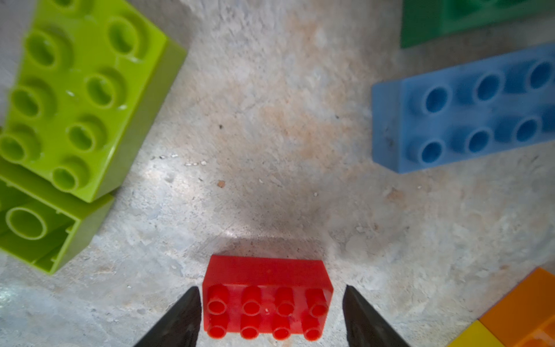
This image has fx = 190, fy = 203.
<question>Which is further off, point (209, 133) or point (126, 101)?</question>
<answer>Point (209, 133).</answer>
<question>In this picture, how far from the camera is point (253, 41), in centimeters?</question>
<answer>About 7.8 centimeters.</answer>
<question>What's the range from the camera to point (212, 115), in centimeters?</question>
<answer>About 8.6 centimeters.</answer>
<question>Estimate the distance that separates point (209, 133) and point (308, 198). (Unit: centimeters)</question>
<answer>About 5.7 centimeters.</answer>
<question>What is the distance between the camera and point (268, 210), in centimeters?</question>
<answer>About 10.2 centimeters.</answer>
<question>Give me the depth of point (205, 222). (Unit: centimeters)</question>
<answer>About 10.3 centimeters.</answer>
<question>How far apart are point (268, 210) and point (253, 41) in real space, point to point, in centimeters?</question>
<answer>About 7.1 centimeters.</answer>
